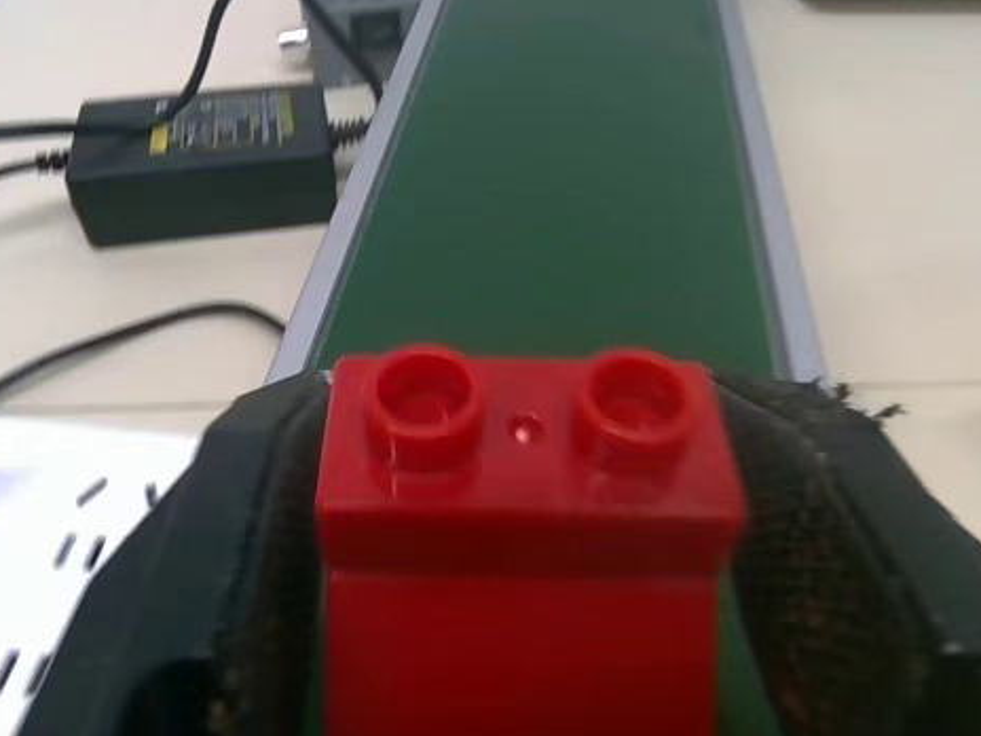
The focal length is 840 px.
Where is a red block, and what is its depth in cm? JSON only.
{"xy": [529, 519], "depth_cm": 7.3}
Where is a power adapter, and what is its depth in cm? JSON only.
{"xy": [244, 159], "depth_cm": 28.9}
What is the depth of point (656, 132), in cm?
20.5
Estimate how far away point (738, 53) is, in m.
0.236
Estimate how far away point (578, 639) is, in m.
0.077
